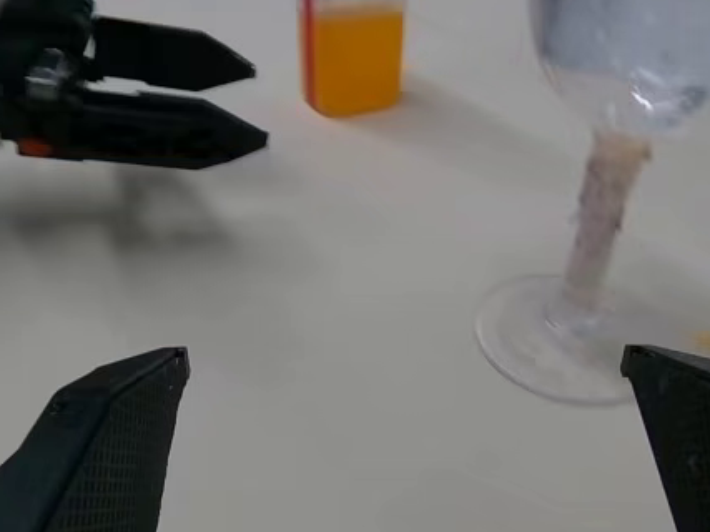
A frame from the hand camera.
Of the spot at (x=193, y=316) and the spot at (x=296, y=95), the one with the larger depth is the spot at (x=296, y=95).
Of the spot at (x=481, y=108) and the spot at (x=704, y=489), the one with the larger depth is the spot at (x=481, y=108).
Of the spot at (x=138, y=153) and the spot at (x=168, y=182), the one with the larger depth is the spot at (x=168, y=182).
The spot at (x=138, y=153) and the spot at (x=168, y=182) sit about 6.1 cm from each other.
